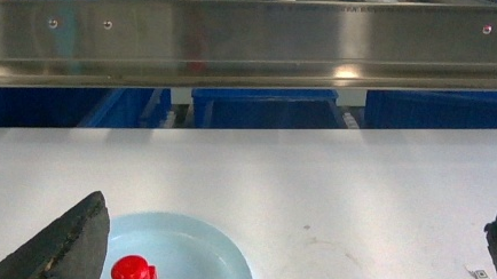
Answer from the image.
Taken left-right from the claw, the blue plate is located 2 in left.
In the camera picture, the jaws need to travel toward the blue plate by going down.
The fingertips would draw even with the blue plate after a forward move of 7 in.
